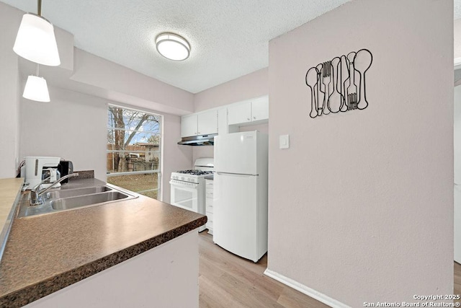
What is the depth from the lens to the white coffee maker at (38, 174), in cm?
162.5
